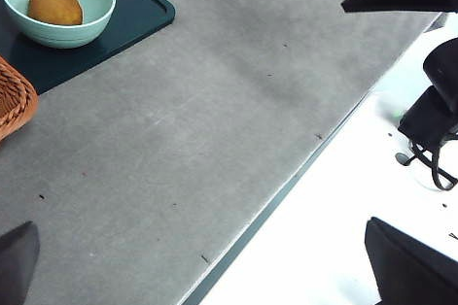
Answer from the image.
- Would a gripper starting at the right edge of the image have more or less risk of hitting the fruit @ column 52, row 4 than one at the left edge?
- Less.
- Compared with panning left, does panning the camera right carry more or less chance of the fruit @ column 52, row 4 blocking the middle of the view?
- Less.
